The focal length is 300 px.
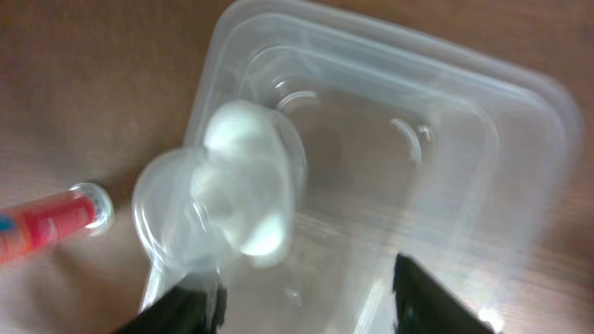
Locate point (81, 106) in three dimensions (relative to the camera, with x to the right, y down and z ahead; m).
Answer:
(-0.156, -0.044, 0.218)

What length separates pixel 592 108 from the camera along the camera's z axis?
194 mm

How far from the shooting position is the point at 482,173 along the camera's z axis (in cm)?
20.4

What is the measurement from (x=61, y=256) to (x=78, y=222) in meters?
0.061

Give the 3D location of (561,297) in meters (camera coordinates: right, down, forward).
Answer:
(0.188, 0.093, 0.211)

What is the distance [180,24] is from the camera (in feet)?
0.674

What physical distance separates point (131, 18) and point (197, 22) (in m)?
0.047

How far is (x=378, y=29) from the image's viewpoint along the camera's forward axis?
197mm

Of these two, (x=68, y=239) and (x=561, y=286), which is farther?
(x=68, y=239)

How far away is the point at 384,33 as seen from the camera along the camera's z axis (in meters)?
0.197

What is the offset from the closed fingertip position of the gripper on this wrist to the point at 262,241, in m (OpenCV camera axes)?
(-0.012, -0.006, 0.020)

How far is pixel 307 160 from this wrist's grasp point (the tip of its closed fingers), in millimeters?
123

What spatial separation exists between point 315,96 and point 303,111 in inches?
0.49

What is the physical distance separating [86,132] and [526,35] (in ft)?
1.014

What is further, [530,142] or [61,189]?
[61,189]

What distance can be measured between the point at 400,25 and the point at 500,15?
63mm

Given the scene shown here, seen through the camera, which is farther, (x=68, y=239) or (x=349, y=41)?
(x=68, y=239)

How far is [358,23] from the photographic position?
7.77 inches

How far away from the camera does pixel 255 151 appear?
0.109m

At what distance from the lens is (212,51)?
0.677ft

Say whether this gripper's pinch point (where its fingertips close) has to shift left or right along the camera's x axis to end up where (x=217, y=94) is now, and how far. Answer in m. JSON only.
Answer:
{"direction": "left", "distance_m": 0.053}

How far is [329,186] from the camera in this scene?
0.212m

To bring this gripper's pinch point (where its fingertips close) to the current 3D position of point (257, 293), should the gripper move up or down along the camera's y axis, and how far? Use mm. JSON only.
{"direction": "down", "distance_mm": 61}

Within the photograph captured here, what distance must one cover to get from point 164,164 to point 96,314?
13.7 centimetres

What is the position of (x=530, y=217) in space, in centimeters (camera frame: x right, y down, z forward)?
(16.3, 3.6, 20.5)
